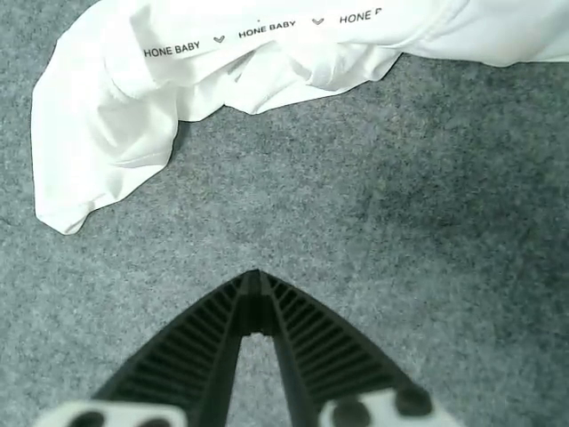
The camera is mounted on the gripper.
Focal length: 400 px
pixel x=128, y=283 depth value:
24 cm
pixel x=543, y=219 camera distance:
21 cm
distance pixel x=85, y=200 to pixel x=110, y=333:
8 cm
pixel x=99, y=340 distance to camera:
24 cm
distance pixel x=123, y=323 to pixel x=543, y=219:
24 cm
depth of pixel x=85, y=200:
24 cm
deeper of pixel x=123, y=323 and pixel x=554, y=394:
pixel x=123, y=323
